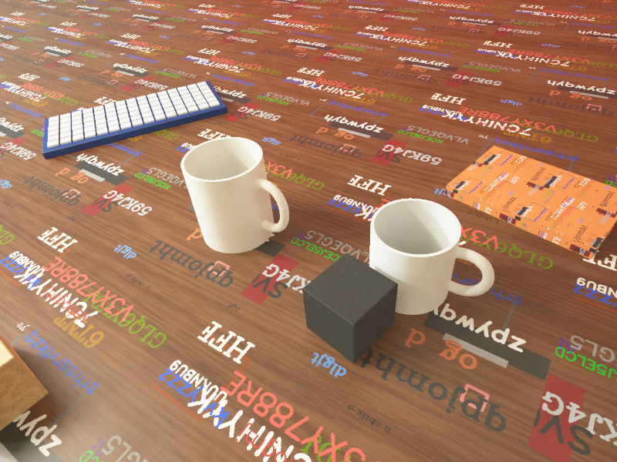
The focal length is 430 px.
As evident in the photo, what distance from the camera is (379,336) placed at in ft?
1.304

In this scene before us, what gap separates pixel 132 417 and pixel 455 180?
439mm

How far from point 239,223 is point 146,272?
0.395 feet

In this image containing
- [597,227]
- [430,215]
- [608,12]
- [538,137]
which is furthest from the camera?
[608,12]

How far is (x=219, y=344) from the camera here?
40.8cm

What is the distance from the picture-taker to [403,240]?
18.01 inches

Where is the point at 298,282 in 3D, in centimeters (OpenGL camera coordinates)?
(-1.0, -5.5, -45.8)

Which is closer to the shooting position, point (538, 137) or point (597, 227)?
point (597, 227)

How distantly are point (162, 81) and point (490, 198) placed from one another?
696 millimetres

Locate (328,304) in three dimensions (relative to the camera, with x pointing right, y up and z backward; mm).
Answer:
(17, -61, -361)

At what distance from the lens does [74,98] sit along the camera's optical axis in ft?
2.824

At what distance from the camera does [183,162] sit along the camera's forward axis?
0.462 m

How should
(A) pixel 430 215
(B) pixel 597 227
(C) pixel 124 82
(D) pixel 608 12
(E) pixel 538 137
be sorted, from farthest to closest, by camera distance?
1. (D) pixel 608 12
2. (C) pixel 124 82
3. (E) pixel 538 137
4. (B) pixel 597 227
5. (A) pixel 430 215

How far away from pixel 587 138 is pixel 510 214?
0.242 meters

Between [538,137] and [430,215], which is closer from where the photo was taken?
[430,215]

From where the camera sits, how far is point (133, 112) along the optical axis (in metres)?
0.756

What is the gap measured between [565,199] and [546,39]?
584 millimetres

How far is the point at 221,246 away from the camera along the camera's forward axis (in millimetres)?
493

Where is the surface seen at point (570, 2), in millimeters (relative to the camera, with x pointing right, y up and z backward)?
(654, 571, -1081)

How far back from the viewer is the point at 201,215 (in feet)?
1.556

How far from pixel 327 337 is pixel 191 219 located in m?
0.255

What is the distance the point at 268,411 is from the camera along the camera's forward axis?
0.357 m
